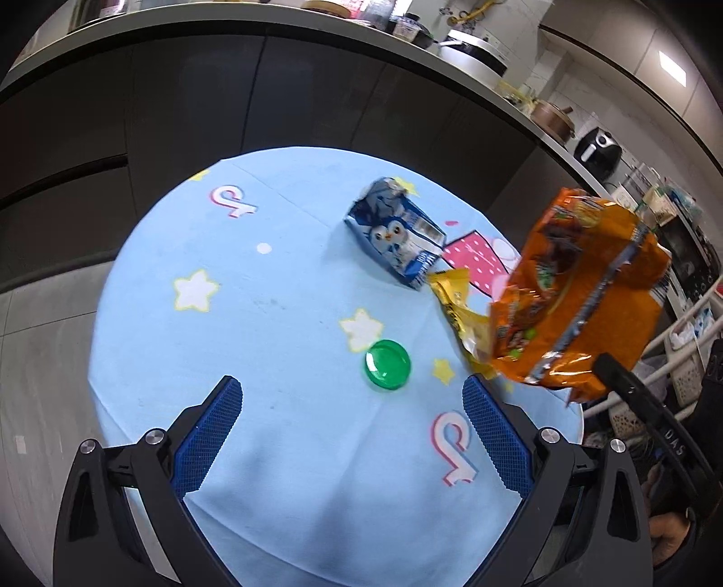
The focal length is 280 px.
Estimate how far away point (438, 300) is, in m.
0.27
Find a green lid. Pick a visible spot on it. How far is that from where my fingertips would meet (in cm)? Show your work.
Where the fingertips would meet: pixel (354, 375), depth ≈ 13.1 cm
Green lid: pixel (387, 365), depth ≈ 20.5 cm
Ahead = object depth - fingertip depth = 20.5 - 13.1 = 7.4 cm
Right of the fingertips ≈ 2.5 cm
Down from the fingertips ≈ 1.2 cm
Total distance = √(ahead² + right² + down²) = √(7.4² + 2.5² + 1.2²) = 7.9 cm
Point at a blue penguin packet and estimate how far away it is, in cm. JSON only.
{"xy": [396, 237], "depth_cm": 24.0}
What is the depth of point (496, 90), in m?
0.86
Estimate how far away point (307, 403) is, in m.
0.17
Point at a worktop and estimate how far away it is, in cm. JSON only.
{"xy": [280, 316], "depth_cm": 20.2}
